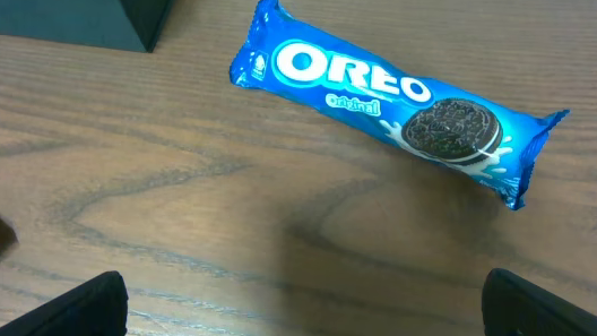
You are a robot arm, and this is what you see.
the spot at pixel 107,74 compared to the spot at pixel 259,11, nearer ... The spot at pixel 259,11.
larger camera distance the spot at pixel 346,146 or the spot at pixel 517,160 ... The spot at pixel 346,146.
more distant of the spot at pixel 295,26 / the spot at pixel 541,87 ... The spot at pixel 541,87.
